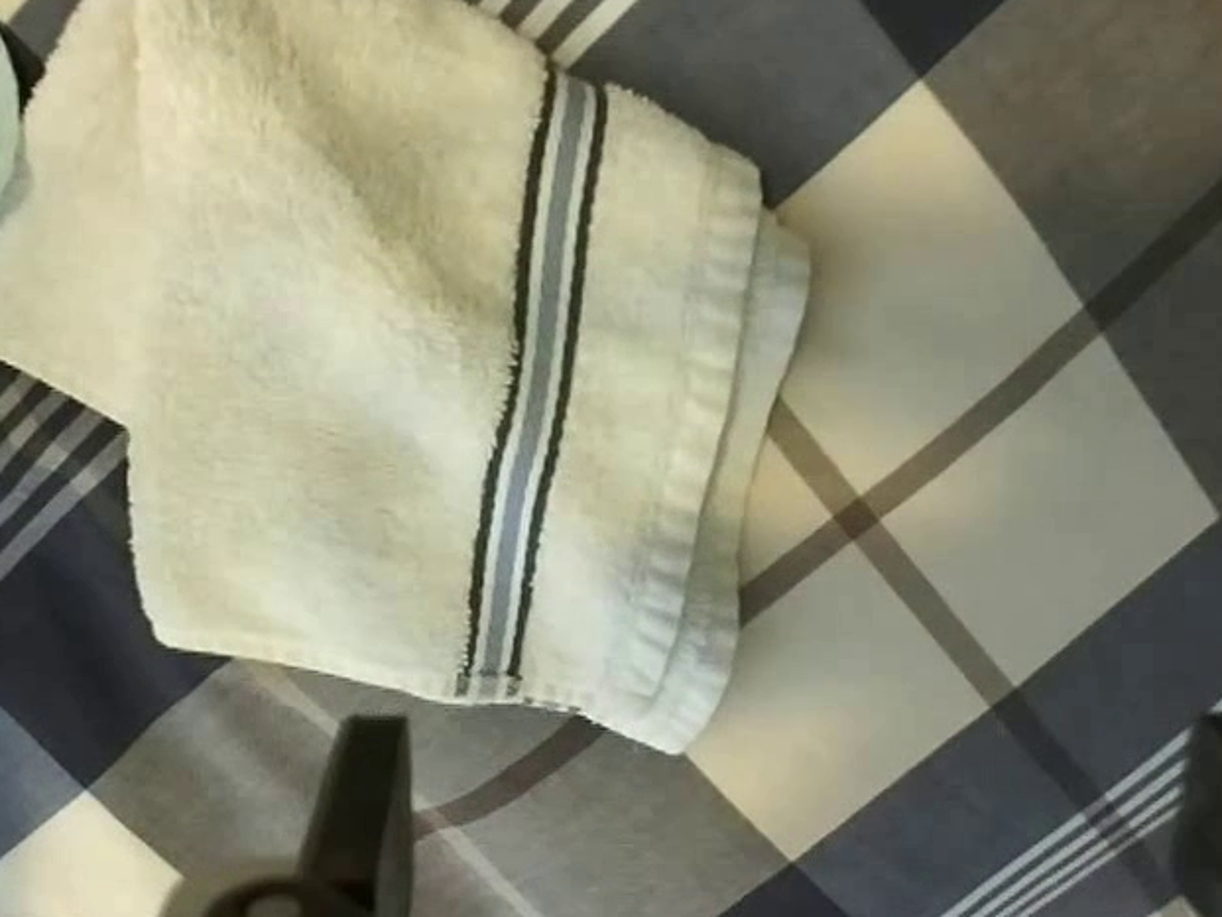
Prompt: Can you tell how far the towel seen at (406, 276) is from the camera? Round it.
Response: The camera is 0.35 m from the towel seen at (406, 276).

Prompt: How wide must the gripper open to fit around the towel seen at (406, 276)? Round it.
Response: Probably around 0.20 m.

